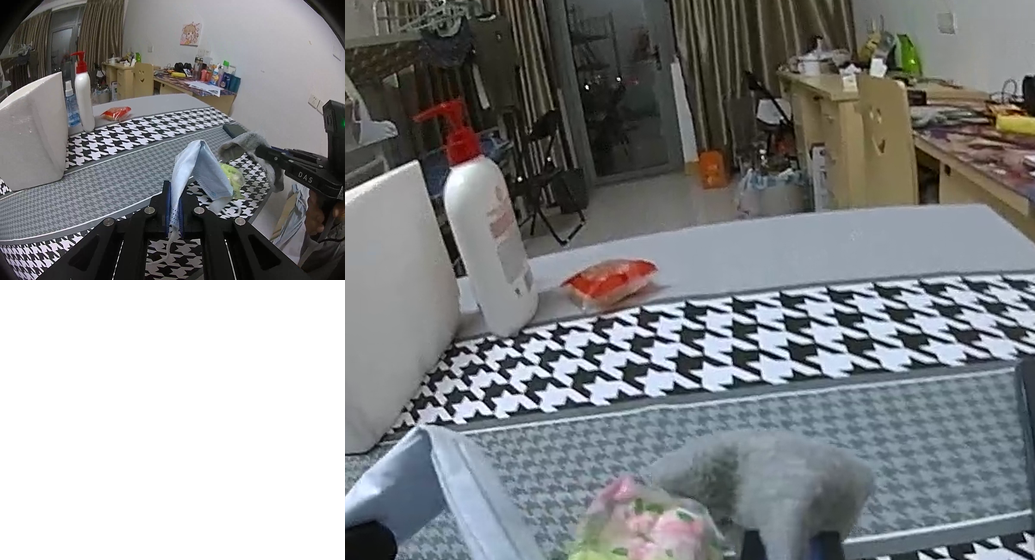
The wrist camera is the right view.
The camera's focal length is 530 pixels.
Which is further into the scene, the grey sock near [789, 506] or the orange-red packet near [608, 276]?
The orange-red packet.
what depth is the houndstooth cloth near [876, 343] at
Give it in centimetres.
Roughly 31.1 centimetres.
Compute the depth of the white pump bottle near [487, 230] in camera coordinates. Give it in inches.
Roughly 15.3 inches.
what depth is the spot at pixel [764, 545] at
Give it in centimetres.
Roughly 9.6 centimetres.
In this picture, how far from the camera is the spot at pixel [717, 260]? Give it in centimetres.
Roughly 46.9 centimetres.
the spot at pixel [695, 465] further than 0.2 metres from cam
No.
